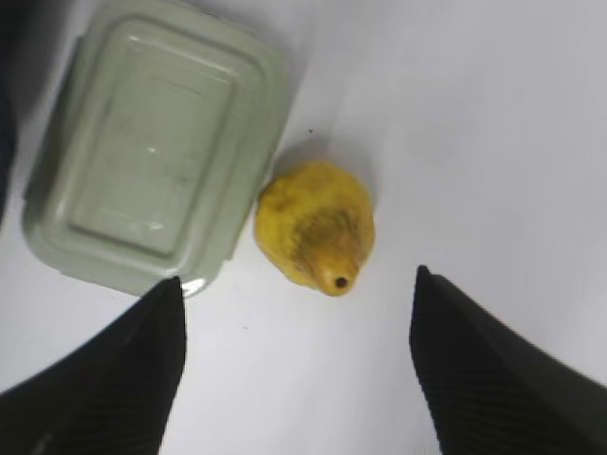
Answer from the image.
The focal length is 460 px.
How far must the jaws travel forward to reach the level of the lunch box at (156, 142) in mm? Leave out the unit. 125
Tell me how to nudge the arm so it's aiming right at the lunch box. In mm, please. 69 to the left and 9 up
